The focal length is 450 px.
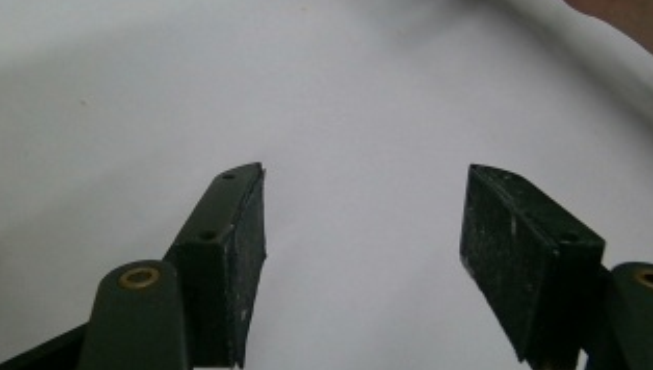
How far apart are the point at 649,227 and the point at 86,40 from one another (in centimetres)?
32.1

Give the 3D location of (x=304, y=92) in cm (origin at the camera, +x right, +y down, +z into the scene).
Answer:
(-1.0, -4.3, 21.1)

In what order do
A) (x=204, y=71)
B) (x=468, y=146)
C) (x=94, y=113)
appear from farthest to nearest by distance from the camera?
(x=468, y=146) > (x=204, y=71) > (x=94, y=113)

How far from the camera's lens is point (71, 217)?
0.467ft

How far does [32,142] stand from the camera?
0.15 m

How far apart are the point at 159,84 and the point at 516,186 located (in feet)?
0.47

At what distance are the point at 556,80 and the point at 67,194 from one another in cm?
30.5

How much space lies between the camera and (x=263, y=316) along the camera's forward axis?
0.15m

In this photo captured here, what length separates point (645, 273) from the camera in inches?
2.74

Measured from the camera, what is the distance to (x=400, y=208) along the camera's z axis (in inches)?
7.95

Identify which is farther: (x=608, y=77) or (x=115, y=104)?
(x=608, y=77)

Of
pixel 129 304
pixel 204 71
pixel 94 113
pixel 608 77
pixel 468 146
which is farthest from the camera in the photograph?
pixel 608 77

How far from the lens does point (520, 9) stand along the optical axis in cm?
33.9

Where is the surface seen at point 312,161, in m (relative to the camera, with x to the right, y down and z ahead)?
(-0.006, -0.010, 0.194)

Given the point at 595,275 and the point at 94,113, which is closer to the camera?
the point at 595,275

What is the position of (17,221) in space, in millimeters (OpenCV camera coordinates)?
(-94, 11, 135)

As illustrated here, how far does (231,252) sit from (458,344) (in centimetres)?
13.5

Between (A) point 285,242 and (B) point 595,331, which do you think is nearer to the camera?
(B) point 595,331

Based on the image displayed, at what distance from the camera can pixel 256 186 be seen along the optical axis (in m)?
0.10

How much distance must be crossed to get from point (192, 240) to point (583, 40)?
38.3 centimetres

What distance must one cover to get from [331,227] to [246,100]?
0.216 feet

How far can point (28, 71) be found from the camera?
0.523ft

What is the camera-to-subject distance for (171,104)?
0.18 metres
